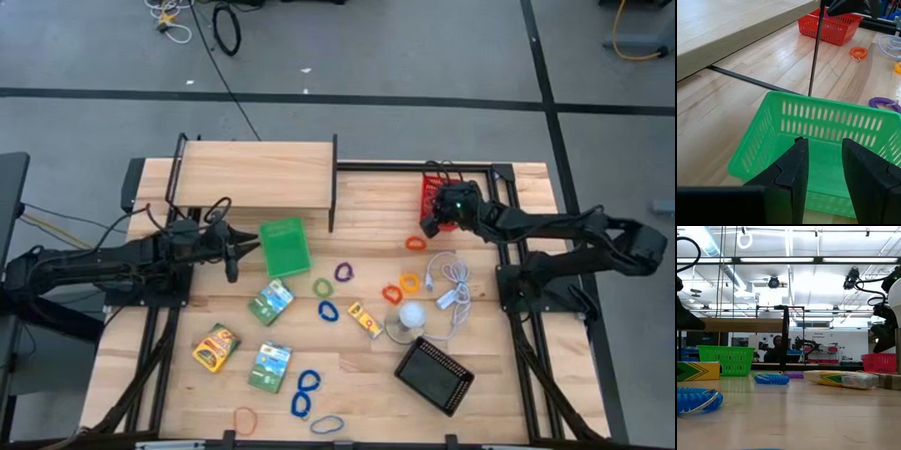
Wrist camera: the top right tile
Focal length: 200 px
> Fingertips to the green basket at column 825, row 128: how far? I need it in m. Use a full sentence.
Right now, the green basket at column 825, row 128 is 0.138 m from the gripper tips.
